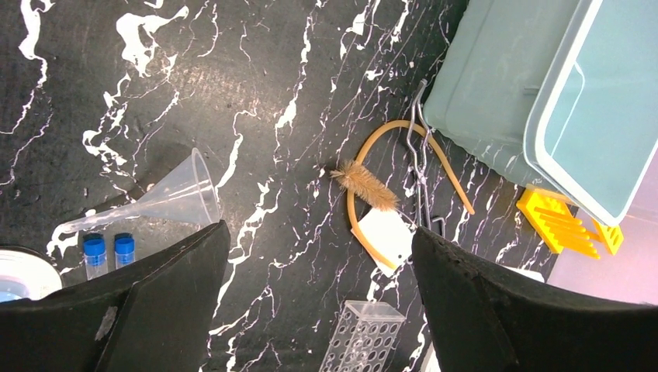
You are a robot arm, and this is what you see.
distance, fingertips to the small brush: 180 millimetres
